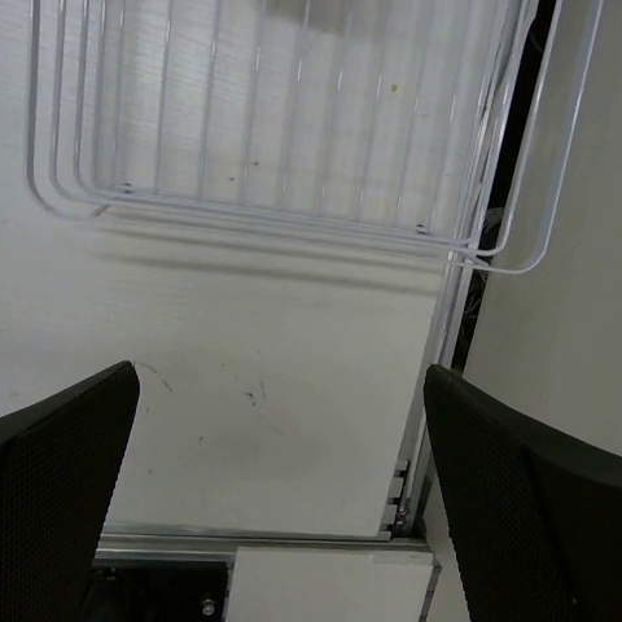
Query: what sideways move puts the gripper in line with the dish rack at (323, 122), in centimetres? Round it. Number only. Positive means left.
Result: -2
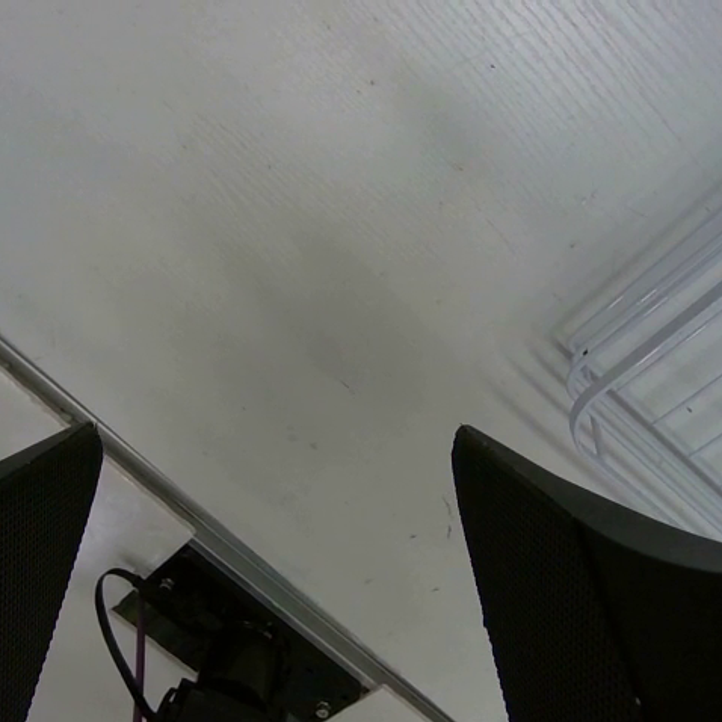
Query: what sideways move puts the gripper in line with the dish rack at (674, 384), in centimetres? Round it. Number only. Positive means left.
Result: -23
